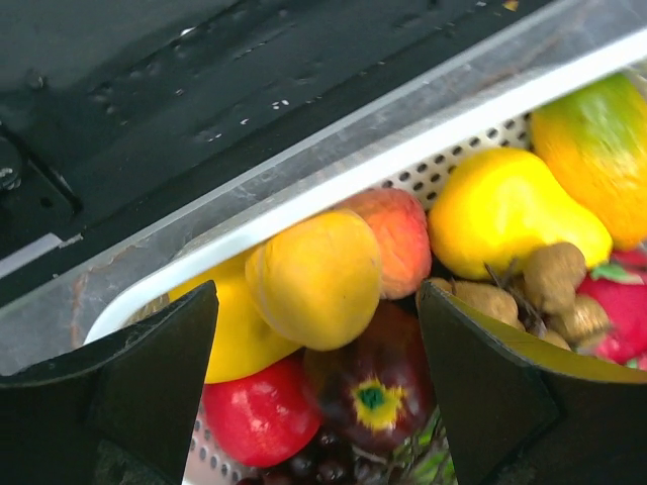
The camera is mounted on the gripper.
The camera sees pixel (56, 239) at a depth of 9 in.
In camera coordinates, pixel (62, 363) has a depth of 3 in.
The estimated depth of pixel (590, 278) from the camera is 9 in.
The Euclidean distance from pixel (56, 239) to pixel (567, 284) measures 11 in.
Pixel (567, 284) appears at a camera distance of 7 in.
